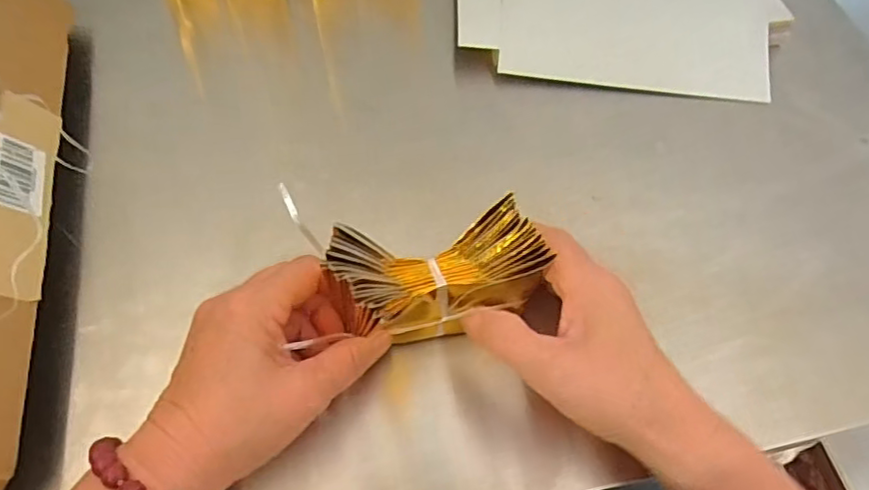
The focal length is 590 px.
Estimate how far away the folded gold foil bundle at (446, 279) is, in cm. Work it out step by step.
Opposite edges: (332, 285), (549, 246)
Real size ≈ 12.0 cm
Size in the image = sqrt((549 - 332)^2 + (285 - 246)^2) = 220 px
Distance = focal length * real size / size in the image = 590 * 12.0 / 220 = 32.2 cm
